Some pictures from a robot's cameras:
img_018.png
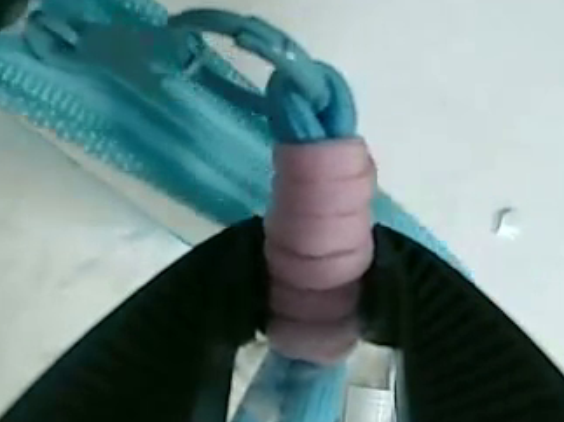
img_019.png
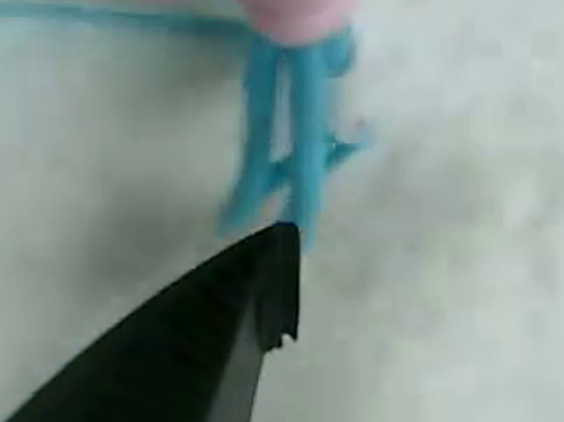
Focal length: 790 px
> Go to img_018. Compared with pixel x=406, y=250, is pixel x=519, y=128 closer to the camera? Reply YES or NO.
NO.
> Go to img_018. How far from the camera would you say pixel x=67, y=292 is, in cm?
32.2 centimeters.
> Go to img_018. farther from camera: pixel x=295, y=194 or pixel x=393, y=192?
Pixel x=393, y=192.
